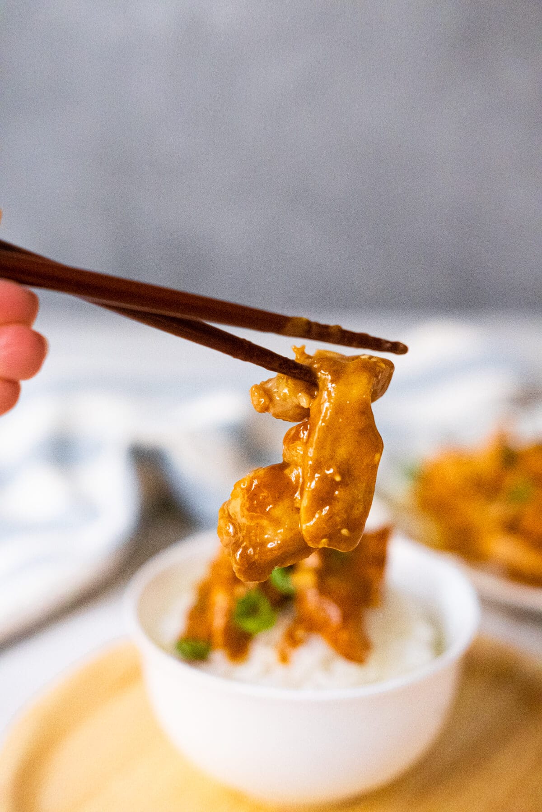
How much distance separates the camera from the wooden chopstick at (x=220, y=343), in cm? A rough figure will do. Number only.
28

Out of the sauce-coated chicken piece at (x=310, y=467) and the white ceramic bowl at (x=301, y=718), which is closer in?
sauce-coated chicken piece

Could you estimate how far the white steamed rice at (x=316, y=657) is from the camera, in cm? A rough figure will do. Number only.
40

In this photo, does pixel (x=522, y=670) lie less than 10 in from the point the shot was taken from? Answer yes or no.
No.

